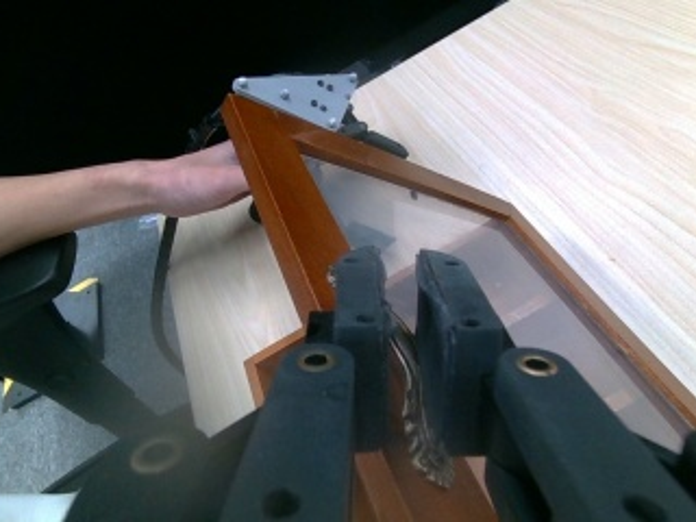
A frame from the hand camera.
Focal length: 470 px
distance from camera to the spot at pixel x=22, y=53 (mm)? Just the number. 528
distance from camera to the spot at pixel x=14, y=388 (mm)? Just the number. 1420
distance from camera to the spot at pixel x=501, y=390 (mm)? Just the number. 71
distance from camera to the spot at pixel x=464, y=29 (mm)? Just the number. 514
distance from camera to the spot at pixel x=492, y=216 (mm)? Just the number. 322
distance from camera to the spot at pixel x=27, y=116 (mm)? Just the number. 567
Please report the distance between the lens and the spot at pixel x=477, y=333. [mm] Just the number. 77
